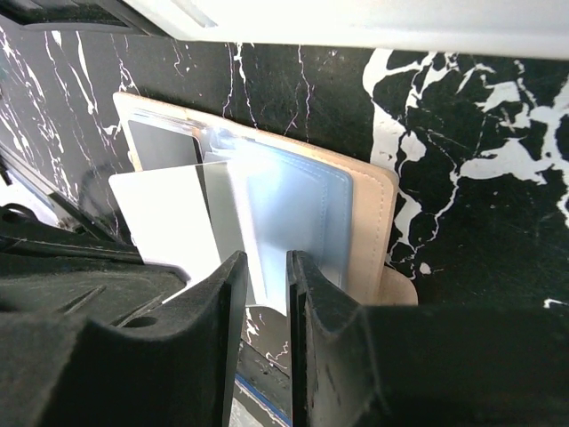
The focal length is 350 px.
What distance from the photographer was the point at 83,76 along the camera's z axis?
0.21m

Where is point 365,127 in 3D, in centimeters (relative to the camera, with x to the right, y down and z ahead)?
(2.5, -2.7, 10.7)

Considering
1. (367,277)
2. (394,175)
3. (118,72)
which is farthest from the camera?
(118,72)

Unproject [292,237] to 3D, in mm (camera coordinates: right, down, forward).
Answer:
(3, 8, 143)

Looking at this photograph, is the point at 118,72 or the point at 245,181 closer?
the point at 245,181

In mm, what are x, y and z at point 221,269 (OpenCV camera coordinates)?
(-21, 18, 117)

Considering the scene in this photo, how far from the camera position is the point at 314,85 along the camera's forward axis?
0.367 ft

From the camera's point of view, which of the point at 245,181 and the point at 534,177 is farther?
the point at 245,181

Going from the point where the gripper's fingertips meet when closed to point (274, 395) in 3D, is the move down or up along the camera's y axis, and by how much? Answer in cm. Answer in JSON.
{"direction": "down", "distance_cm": 12.6}

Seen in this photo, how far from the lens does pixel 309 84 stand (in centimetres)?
11.3

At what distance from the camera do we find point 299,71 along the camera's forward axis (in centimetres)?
11.3

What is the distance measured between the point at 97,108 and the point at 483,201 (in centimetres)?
22.8

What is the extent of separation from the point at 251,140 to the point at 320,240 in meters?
0.05

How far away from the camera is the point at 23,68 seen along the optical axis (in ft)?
0.91

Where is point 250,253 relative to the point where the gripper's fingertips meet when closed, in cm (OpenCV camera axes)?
(-0.8, 0.0, 1.6)

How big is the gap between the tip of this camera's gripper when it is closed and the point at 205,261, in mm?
34

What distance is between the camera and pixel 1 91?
34.9cm

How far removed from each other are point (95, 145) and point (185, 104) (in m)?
0.14

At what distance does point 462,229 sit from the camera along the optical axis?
10.3 cm

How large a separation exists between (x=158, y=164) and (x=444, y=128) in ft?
0.46

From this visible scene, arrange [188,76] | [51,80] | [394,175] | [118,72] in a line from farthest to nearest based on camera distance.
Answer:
[51,80]
[118,72]
[188,76]
[394,175]

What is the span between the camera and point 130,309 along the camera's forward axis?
0.554 feet

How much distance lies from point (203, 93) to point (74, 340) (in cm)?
13.4

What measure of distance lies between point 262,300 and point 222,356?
0.09 m

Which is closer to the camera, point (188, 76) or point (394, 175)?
point (394, 175)

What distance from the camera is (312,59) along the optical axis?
0.353 ft

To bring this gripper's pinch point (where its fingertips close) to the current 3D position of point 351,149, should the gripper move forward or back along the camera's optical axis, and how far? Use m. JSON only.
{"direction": "back", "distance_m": 0.035}
